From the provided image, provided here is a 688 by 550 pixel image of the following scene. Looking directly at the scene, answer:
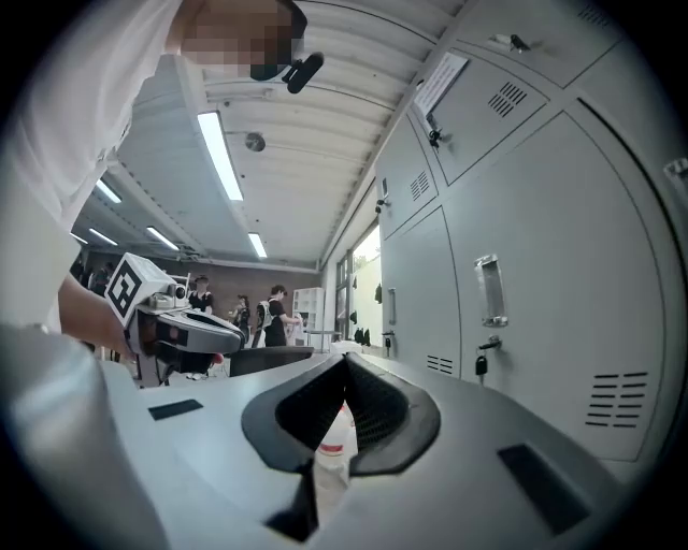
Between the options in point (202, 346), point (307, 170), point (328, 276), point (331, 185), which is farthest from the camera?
point (328, 276)

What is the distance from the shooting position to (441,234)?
0.310 m

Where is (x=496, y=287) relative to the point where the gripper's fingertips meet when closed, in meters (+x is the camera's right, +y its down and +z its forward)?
(0.234, -0.034, 0.085)

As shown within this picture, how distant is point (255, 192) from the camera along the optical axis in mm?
2251

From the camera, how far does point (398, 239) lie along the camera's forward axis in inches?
18.65

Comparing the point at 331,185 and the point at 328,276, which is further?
the point at 328,276

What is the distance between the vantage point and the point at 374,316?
2.222m

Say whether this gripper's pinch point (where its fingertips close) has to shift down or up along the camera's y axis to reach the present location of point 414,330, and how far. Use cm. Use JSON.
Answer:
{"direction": "down", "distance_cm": 8.2}

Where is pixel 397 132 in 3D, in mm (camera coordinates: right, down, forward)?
(200, -549, 492)

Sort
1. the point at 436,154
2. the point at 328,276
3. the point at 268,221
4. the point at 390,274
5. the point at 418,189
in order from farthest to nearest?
the point at 328,276
the point at 268,221
the point at 390,274
the point at 418,189
the point at 436,154

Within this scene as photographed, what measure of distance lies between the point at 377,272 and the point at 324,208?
146.1 centimetres

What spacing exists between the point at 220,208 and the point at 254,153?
148.4 cm

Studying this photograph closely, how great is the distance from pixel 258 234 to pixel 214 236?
132.0cm

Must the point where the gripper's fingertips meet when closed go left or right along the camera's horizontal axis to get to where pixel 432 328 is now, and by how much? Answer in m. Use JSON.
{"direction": "right", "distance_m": 0.192}

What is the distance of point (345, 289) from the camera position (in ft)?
11.325

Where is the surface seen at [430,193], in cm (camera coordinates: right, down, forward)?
(20.6, -19.6, 34.2)

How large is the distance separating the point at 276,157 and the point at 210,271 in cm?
394.5

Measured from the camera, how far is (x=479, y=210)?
0.729 feet

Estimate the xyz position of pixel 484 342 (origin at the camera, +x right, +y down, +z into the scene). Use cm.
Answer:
(21.7, 10.5, 19.7)

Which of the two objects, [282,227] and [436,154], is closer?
[436,154]

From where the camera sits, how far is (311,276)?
4.544m

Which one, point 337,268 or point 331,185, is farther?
point 337,268

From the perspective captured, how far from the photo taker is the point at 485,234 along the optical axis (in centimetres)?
21.4

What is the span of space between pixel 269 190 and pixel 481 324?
2.832 meters

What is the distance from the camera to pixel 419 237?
1.240 feet

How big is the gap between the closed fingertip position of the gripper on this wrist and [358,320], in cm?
275.1

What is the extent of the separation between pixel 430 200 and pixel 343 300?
3.301 m
